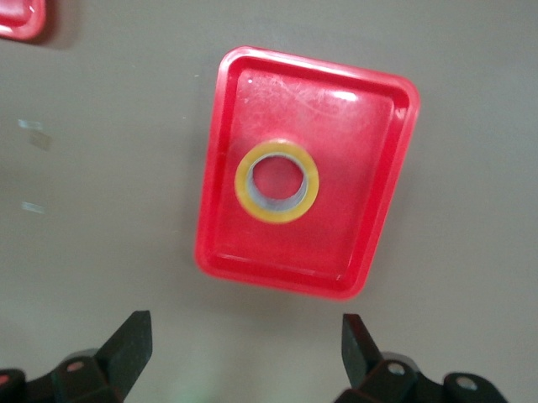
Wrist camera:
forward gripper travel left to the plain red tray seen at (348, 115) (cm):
31
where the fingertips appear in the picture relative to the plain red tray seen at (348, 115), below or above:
below
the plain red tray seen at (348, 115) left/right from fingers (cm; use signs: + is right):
12
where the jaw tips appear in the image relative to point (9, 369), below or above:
above
